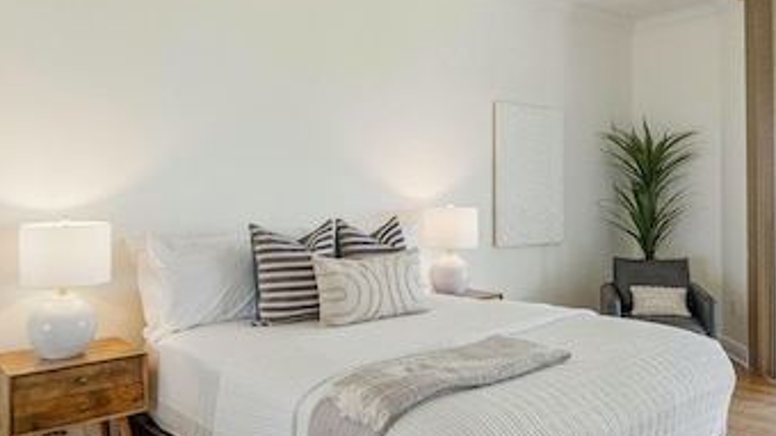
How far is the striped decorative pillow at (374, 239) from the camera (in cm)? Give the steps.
Opposite edges: (335, 239), (404, 235)
Physical size ≈ 33.7 cm
Apparent size = √((404 - 335)² + (239 - 235)²) = 69 px
Focal length ≈ 690 px
Depth = focal length · physical size / apparent size = 690 · 33.7 / 69 = 337.0 cm
